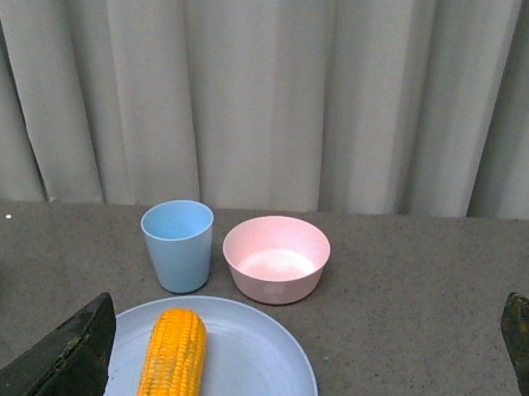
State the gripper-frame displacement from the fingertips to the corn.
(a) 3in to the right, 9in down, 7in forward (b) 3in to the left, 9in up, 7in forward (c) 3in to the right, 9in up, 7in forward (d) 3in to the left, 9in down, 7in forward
d

